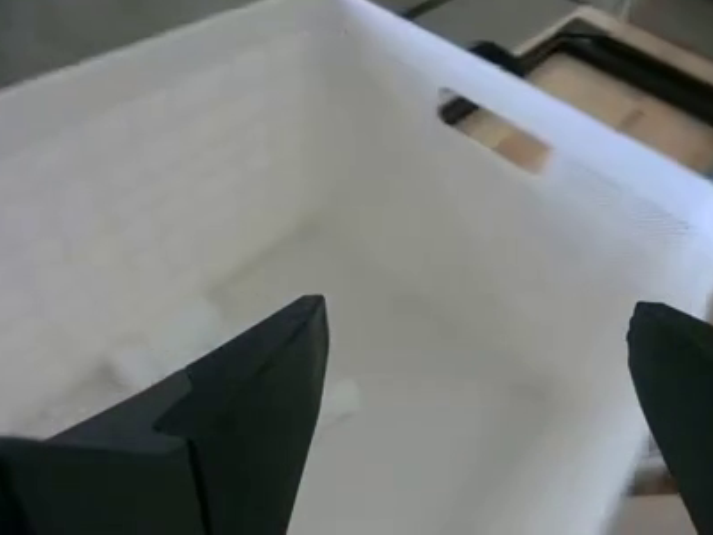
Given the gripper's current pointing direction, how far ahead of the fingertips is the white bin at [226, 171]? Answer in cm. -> About 26.8 centimeters along the axis.
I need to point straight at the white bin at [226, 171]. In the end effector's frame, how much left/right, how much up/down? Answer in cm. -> Shift 14.2 centimeters left and 4.2 centimeters down.
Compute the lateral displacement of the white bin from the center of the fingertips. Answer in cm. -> About 14.2 centimeters left, I think.
